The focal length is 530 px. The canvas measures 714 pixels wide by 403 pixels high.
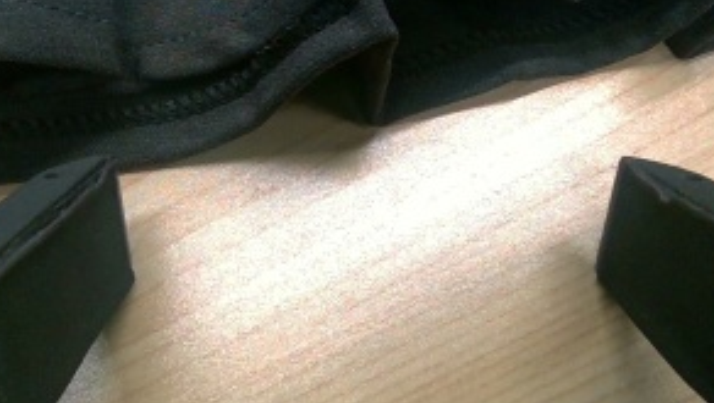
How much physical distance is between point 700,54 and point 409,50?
6.9cm

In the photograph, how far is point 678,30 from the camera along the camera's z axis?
12.5cm

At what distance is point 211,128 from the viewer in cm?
10.9

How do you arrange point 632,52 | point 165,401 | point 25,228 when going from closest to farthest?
point 25,228
point 165,401
point 632,52

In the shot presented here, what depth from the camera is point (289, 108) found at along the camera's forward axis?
4.54 inches

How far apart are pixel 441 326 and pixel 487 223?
2.3 centimetres

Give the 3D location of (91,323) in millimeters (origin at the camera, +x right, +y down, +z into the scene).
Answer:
(-40, 19, 78)

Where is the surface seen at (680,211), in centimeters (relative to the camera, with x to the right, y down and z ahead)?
(4.5, 0.1, 7.6)

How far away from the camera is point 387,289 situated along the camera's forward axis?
0.103 meters

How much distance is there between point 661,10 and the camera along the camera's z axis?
12.3 cm

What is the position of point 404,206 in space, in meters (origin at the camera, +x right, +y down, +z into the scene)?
(0.009, 0.001, 0.109)

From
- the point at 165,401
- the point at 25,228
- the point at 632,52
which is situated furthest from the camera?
the point at 632,52

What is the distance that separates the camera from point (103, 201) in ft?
0.265

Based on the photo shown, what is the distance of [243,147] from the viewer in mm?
111

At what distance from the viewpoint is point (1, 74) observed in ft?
0.343

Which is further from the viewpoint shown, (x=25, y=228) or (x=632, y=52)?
(x=632, y=52)

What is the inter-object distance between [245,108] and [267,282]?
1.44 inches

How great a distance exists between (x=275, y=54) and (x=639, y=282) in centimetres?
7.6

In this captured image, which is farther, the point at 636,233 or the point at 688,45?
the point at 688,45

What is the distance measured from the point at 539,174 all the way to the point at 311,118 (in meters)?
0.050

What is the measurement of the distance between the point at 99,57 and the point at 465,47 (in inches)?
3.08

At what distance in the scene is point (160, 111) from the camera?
10.9 centimetres
